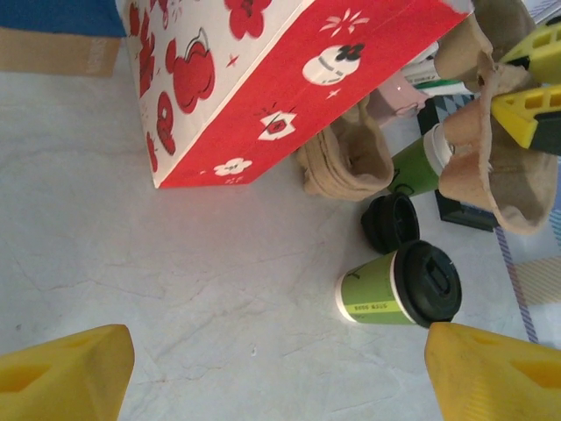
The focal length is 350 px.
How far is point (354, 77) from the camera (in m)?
0.235
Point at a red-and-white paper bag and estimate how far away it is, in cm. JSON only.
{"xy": [263, 71], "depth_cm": 19.9}
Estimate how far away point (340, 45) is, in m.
0.195
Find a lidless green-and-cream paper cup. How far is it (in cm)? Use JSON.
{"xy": [410, 171], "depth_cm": 48.4}
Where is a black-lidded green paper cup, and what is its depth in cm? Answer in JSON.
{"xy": [399, 288], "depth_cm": 32.6}
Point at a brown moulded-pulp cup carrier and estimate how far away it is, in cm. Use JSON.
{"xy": [500, 167], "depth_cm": 28.5}
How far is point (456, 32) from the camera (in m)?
0.242
